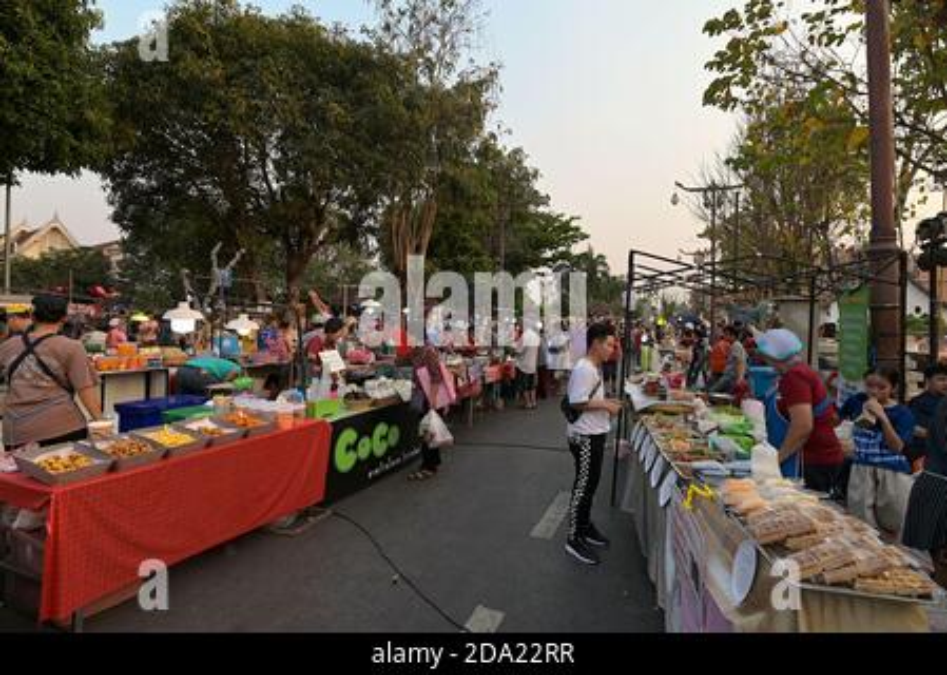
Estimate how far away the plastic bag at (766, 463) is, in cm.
325.8
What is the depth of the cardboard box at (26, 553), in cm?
323.0
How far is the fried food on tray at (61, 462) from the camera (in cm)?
329.0
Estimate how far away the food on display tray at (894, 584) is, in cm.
197.6
